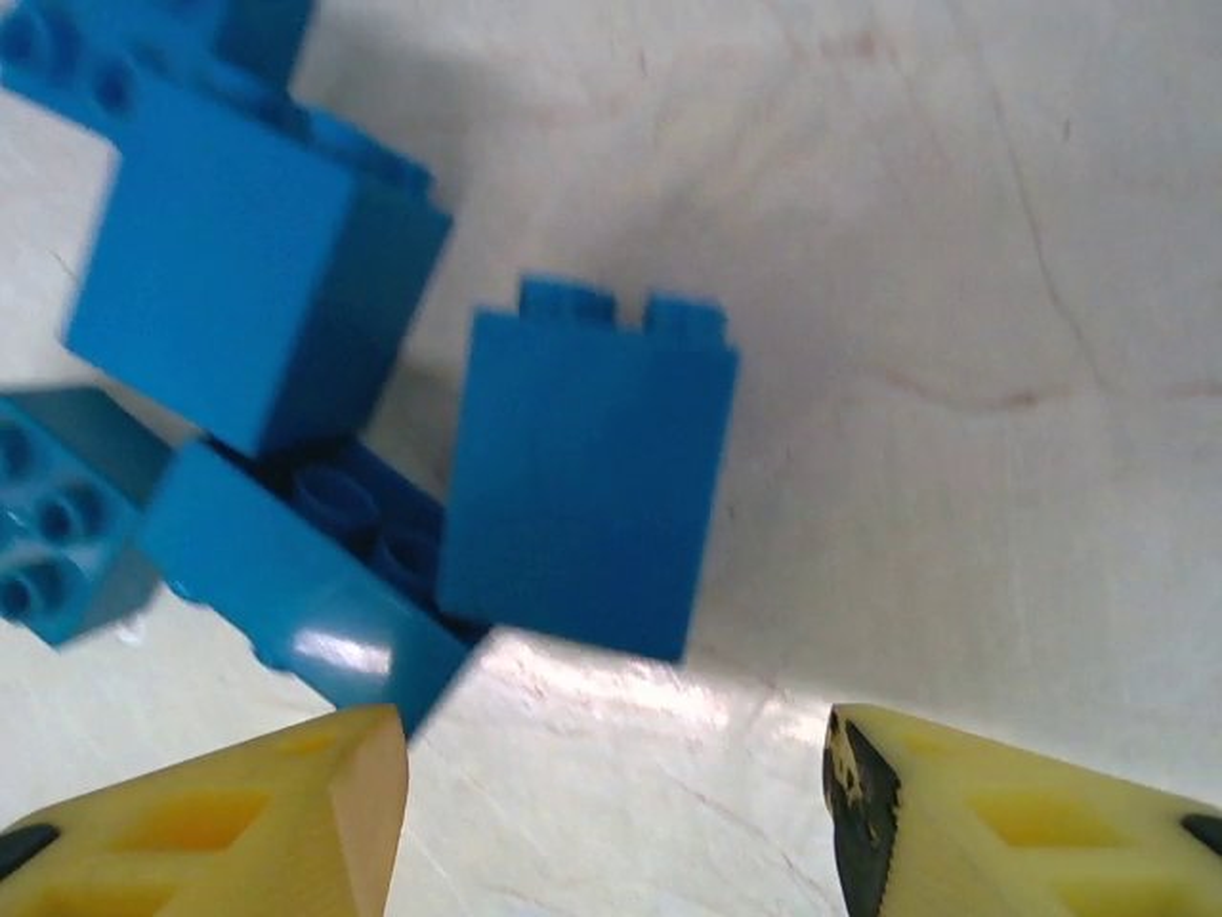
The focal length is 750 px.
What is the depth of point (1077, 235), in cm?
10.2
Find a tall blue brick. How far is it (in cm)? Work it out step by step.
Position in the image: (308, 545)
Opposite edges: (178, 453), (461, 668)
Size in pixels = √((461 − 178)² + (668 − 453)²) = 355 px
Actual size ≈ 4.7 cm
Depth = focal length × actual size ÷ size in pixels = 750 × 4.7 ÷ 355 = 9.9 cm
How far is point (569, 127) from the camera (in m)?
0.11
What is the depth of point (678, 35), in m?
0.11
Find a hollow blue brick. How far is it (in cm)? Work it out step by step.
Position in the image: (83, 467)
Opposite edges: (84, 388), (84, 633)
Size in pixels = 633 − 388 = 245 px
Actual size ≈ 4.2 cm
Depth = focal length × actual size ÷ size in pixels = 750 × 4.2 ÷ 245 = 12.9 cm
